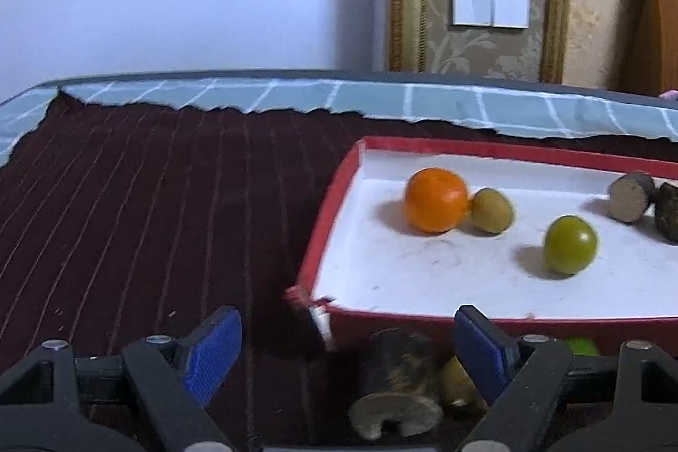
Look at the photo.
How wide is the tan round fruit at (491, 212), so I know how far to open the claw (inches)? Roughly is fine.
1

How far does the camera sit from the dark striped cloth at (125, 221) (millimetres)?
313

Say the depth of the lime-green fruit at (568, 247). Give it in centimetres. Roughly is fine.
25

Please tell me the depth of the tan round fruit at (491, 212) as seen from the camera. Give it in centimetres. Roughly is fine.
29

